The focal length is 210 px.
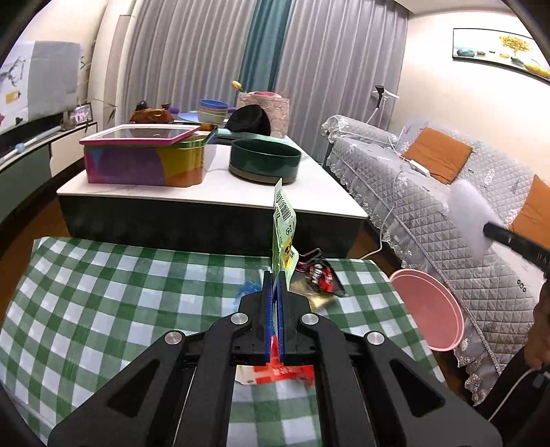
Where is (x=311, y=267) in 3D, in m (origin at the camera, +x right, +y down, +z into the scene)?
(0.051, 0.060, 0.288)

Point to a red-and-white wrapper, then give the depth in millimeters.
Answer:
(285,371), 202 millimeters

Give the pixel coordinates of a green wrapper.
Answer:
[284,220]

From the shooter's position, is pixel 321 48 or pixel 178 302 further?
pixel 321 48

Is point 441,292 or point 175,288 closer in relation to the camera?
point 175,288

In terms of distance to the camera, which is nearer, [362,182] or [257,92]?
[257,92]

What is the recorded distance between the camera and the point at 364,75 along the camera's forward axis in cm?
174.3

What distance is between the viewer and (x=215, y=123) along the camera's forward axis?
711mm

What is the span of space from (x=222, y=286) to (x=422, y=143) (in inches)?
67.40

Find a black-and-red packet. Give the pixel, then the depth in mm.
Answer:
(321, 275), 283 mm

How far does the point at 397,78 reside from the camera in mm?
1729

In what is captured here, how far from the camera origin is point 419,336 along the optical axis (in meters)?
0.255

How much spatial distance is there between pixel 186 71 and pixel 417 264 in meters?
2.330

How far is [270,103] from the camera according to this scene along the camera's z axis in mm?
730

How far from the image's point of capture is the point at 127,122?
1612mm

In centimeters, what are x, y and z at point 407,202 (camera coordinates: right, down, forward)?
(60.9, -9.9, 83.7)

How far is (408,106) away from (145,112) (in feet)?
7.848

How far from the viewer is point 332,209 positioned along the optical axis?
1.156ft

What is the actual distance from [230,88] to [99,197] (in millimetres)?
1916

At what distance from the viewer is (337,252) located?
39.7 centimetres
